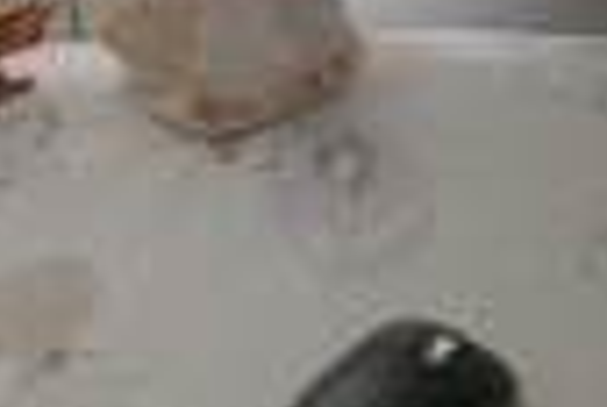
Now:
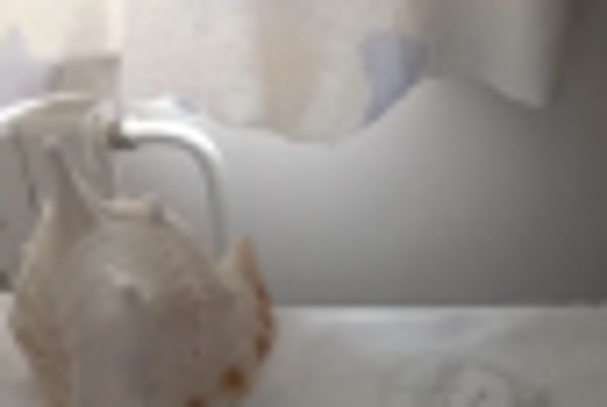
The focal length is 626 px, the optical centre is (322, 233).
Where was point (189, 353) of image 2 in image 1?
[317, 13]
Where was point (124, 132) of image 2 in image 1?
out of view
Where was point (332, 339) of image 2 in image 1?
[418, 47]
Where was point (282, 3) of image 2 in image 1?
out of view
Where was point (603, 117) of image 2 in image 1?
out of view
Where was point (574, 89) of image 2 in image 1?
out of view
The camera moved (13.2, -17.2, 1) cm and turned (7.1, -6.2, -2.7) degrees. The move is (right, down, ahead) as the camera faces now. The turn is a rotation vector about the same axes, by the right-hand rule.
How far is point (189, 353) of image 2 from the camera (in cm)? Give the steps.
In image 1: (317, 13)
Lens distortion: too large to triangulate
Depth ≈ 39.5 cm
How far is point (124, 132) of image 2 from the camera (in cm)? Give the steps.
In image 1: out of view, so can't triangulate
Depth ≈ 66.1 cm
